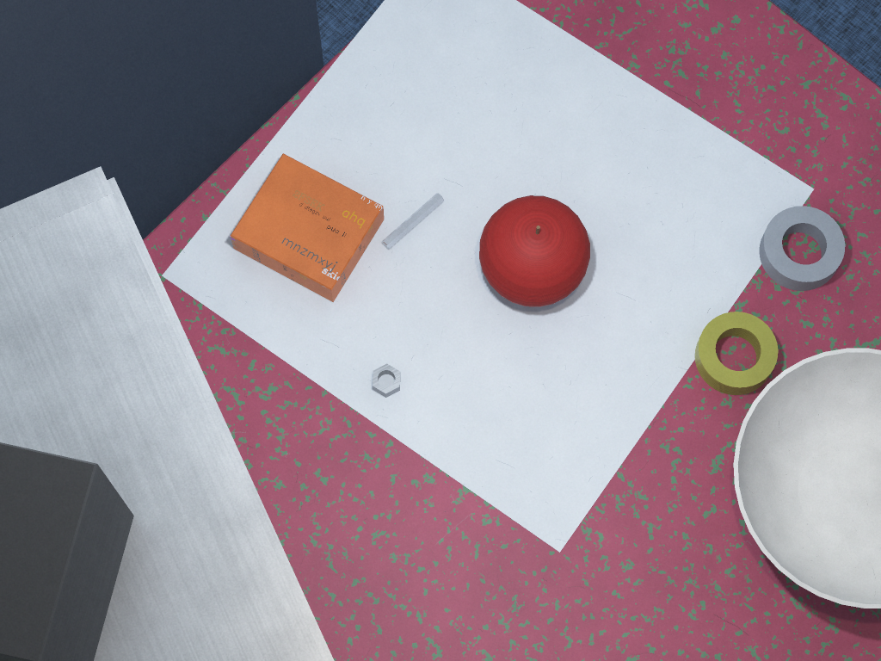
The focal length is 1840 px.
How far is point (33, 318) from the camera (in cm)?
82.0
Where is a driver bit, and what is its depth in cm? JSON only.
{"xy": [412, 220], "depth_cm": 133.3}
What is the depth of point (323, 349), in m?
1.309
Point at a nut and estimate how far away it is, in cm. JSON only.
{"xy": [386, 371], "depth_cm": 129.7}
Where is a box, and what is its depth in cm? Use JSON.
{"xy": [307, 227], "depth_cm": 130.8}
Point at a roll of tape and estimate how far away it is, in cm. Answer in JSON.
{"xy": [746, 331], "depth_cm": 129.9}
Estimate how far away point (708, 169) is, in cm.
135.4
